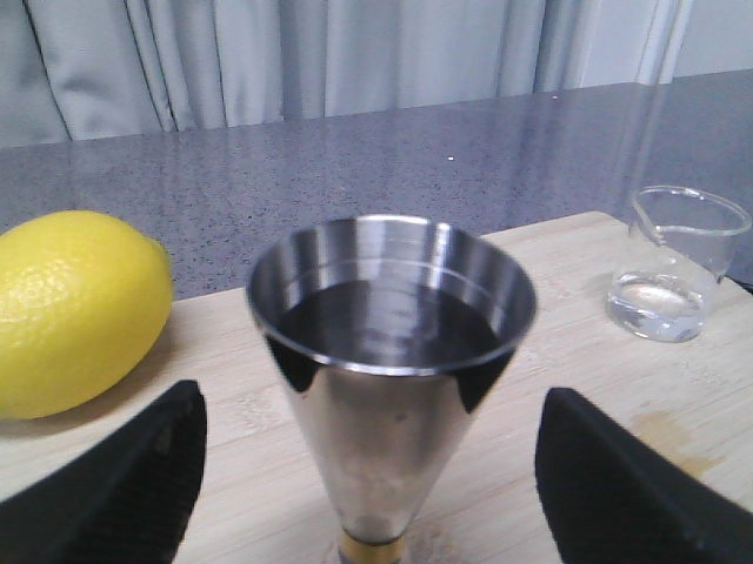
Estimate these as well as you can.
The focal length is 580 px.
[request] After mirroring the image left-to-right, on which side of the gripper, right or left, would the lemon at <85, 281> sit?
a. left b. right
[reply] b. right
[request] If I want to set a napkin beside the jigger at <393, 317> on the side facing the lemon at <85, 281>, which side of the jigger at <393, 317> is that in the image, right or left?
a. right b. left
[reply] b. left
